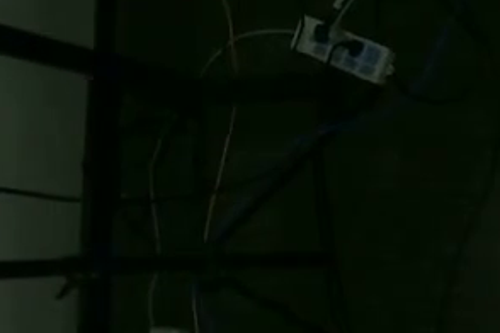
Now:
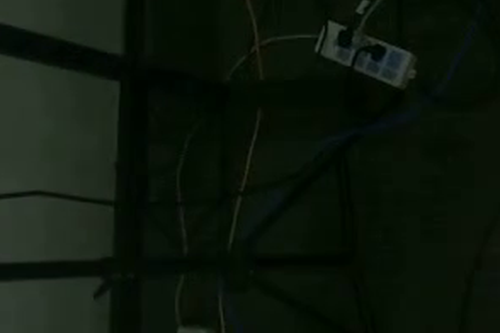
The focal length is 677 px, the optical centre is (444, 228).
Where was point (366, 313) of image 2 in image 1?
[342, 313]
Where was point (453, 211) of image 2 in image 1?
[430, 210]
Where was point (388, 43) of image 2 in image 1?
[366, 38]
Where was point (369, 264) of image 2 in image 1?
[346, 263]
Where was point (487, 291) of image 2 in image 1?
[465, 291]
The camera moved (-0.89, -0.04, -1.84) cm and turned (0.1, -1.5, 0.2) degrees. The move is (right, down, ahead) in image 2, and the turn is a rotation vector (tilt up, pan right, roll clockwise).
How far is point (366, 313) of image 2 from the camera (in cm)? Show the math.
Match in image 1: (342, 313)
Lens distortion: small
Corrected for the turn = (342, 313) rotated by (-0.1, 1.5, -0.2) degrees = (360, 314)
Shift in x = 360 - 366 = -6 px, too small to triangulate
Estimated depth ~ 125.9 cm
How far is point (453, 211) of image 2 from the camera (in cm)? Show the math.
Match in image 1: (430, 210)
Lens distortion: small
Corrected for the turn = (430, 210) rotated by (-0.1, 1.5, -0.2) degrees = (448, 211)
Shift in x = 448 - 453 = -5 px, too small to triangulate
Estimated depth ~ 118.9 cm
